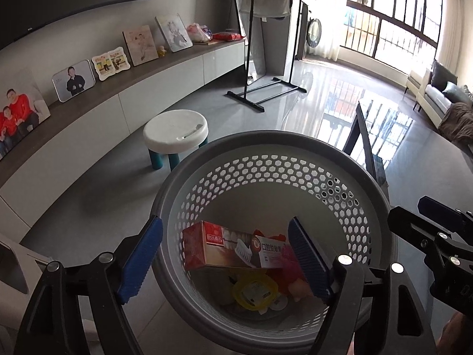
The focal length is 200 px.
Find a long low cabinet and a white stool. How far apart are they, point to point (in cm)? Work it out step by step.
Long low cabinet: pixel (95, 100), depth: about 55.0 cm
White stool: pixel (177, 132), depth: about 71.1 cm
Offset in the image plane: about 28.4 cm
Depth offset = 71.1 - 55.0 = 16.1 cm
Total distance = sqrt(offset in the image plane^2 + depth offset^2) = sqrt(28.4^2 + 16.1^2) = 32.6 cm
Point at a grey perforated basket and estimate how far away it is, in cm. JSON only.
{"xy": [257, 143], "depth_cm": 27.5}
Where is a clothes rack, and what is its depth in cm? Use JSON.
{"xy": [246, 100], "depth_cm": 129.0}
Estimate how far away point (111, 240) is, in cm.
60.2
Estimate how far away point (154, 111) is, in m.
0.807
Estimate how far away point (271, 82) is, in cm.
161.5
